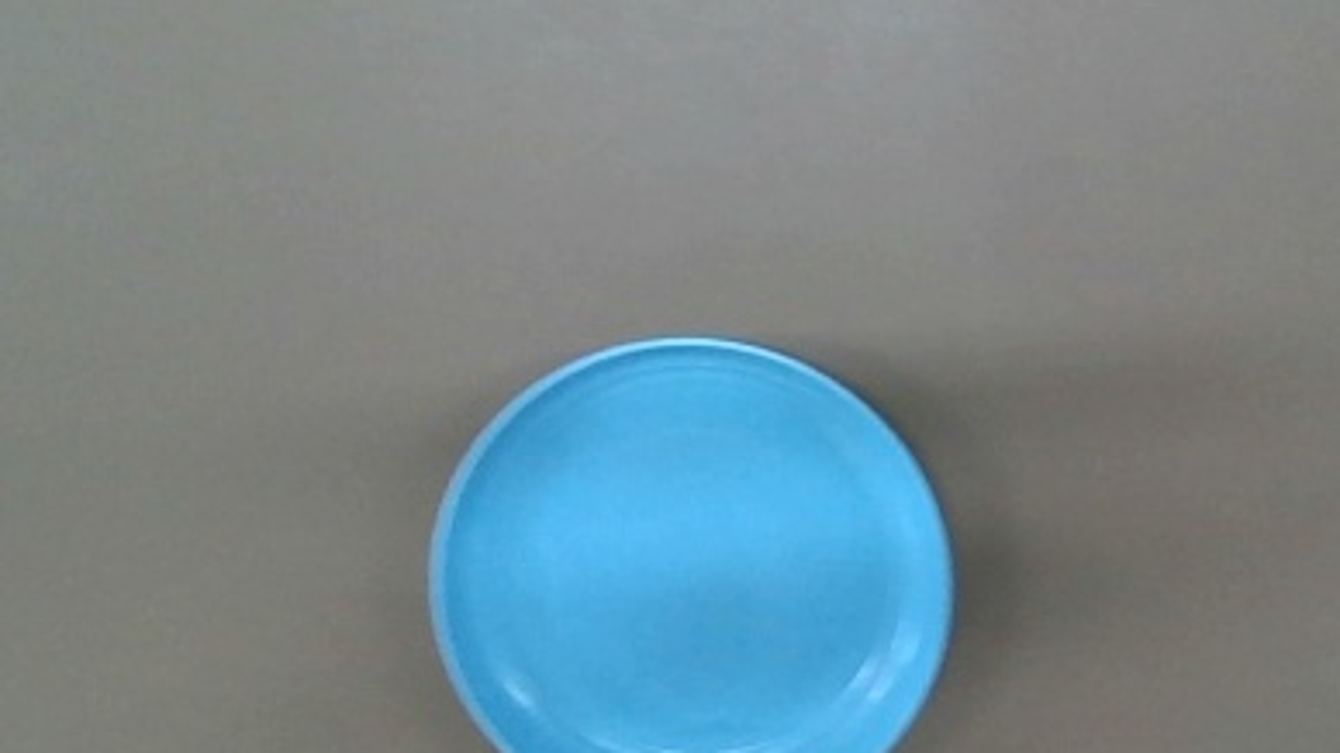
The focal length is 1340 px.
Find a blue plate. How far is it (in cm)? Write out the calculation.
Location: (688, 550)
Endpoints: (433, 585), (951, 585)
Apparent size = 951 − 433 = 518 px
Real size ≈ 19.9 cm
Distance = focal length × real size / apparent size = 1340 × 19.9 / 518 = 51.5 cm
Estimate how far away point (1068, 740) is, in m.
0.547
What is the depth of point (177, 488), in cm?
53.1
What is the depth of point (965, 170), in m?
0.510
